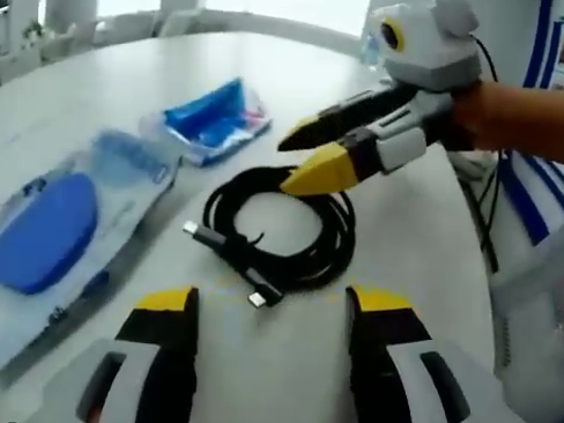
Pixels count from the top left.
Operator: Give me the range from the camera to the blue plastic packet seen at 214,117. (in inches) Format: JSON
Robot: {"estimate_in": 9.4}
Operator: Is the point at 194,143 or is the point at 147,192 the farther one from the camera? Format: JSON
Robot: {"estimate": "point at 194,143"}
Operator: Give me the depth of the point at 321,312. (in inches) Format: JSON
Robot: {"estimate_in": 5.2}
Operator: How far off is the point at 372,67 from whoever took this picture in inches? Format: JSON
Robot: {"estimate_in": 42.5}
